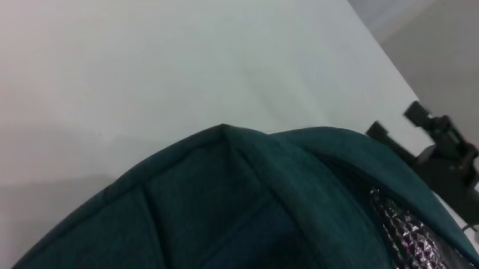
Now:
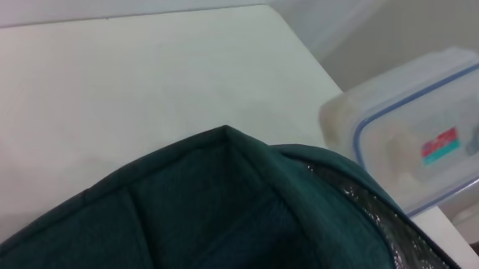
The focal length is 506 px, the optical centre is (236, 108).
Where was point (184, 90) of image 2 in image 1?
[246, 62]
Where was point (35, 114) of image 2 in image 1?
[110, 73]
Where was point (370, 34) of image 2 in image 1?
[430, 22]
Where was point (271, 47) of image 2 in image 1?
[332, 26]
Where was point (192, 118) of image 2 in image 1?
[252, 90]
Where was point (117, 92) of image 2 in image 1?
[185, 59]
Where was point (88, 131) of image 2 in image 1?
[157, 93]
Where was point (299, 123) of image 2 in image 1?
[356, 104]
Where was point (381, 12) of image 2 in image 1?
[444, 0]
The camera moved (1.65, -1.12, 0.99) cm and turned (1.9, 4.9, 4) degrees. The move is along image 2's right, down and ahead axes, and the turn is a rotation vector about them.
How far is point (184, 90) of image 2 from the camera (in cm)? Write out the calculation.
Same point in image 1: (246, 62)
Lens distortion: small
Corrected for the turn = (246, 62) rotated by (-1.9, -4.9, -4) degrees = (200, 80)
Shift in x = 200 - 184 = 16 px
Pixels from centre = 200 - 236 = -36 px
Depth = (focal length · move right - pixels from centre · move ahead) / shift = (506 · 1.65 - (-36) · 0.99) / 16 = (834.9 - (-35.64)) / 16 = 870.54 / 16 = 54.4 cm
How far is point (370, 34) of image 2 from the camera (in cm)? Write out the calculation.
Same point in image 1: (430, 22)
Lens distortion: small
Corrected for the turn = (430, 22) rotated by (-1.9, -4.9, -4) degrees = (375, 30)
Shift in x = 375 - 370 = 5 px, too small to triangulate
Depth by eye ≈ 150.8 cm
